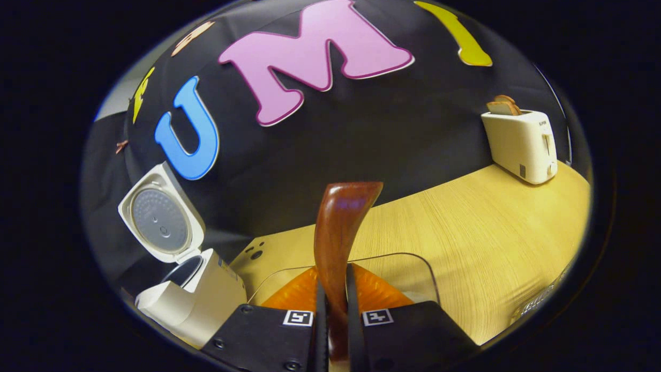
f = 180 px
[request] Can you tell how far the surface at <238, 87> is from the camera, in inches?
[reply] 11.3 in
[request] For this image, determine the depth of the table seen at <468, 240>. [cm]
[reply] 21.1 cm
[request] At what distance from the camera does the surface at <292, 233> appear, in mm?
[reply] 548 mm
